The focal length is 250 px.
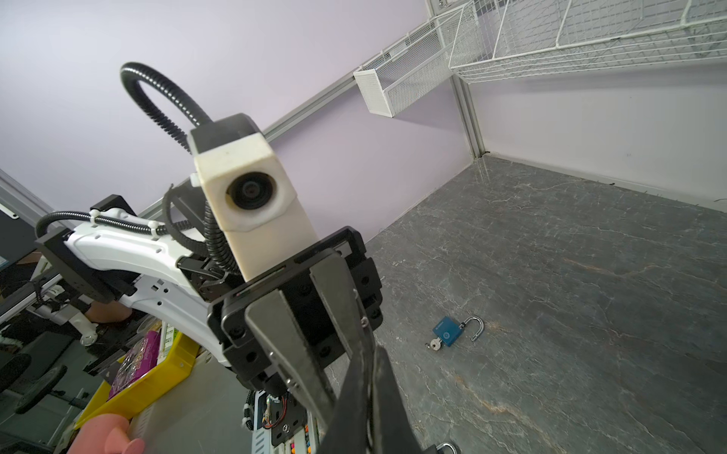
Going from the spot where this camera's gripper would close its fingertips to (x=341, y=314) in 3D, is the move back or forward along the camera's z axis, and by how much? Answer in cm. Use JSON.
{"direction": "forward", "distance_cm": 3.2}

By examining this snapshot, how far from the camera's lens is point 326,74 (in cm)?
64.0

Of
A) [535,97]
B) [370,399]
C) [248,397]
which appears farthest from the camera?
[535,97]

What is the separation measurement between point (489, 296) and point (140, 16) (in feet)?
2.778

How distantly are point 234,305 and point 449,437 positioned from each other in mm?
363

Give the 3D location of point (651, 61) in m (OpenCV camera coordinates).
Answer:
(0.320, -0.166, 0.287)

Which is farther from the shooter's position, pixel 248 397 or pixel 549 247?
pixel 248 397

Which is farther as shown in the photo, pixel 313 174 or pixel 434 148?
pixel 434 148

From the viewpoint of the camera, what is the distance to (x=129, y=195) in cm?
59.2

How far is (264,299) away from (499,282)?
0.458 meters

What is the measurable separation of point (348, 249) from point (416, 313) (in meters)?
0.389

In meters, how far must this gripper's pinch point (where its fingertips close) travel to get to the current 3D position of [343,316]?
0.034

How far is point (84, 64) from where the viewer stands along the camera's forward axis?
0.505 metres

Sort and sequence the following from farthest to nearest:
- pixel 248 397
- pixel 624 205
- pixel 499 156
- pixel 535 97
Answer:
pixel 499 156
pixel 535 97
pixel 248 397
pixel 624 205

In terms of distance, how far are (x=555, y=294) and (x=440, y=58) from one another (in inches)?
19.33

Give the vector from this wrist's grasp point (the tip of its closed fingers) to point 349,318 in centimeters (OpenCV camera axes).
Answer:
(-0.8, -0.5, 3.0)

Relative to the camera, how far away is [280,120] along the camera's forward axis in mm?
626

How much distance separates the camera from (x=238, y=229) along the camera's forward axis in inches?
4.46

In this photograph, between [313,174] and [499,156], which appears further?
[499,156]

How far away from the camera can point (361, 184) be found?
0.765 m

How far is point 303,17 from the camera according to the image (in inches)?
23.27

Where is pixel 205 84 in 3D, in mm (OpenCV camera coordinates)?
(-365, -282, 573)

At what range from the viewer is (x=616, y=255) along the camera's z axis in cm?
40.9

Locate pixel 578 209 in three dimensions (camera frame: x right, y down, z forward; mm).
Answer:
(413, -17, 502)

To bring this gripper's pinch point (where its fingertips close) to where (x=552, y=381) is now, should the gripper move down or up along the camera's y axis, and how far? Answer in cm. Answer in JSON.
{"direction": "down", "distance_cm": 15.1}

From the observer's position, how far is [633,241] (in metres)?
0.410

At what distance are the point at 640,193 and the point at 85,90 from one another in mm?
1089
